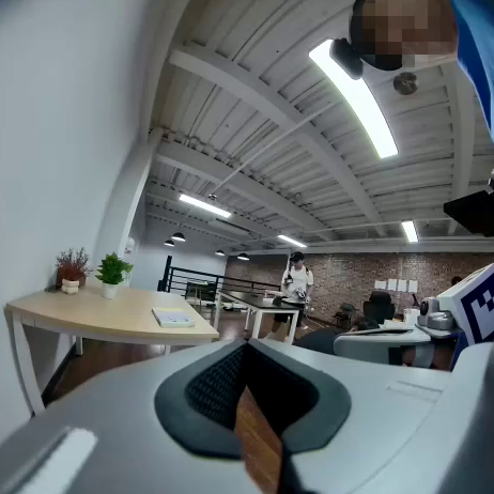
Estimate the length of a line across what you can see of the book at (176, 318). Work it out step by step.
Physical span ≈ 20.7 cm
Edges: (154, 316), (193, 320)
Span in pixels = √((193 - 154)² + (320 - 316)²) = 39 px
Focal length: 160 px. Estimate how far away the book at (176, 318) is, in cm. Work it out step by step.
Depth = focal length · physical span / span in pixels = 160 · 20.7 / 39 = 84.9 cm
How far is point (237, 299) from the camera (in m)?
2.279
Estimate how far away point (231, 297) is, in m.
2.434
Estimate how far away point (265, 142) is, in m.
2.057
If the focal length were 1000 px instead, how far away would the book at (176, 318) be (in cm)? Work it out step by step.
Depth = focal length · physical span / span in pixels = 1000 · 20.7 / 39 = 530.8 cm
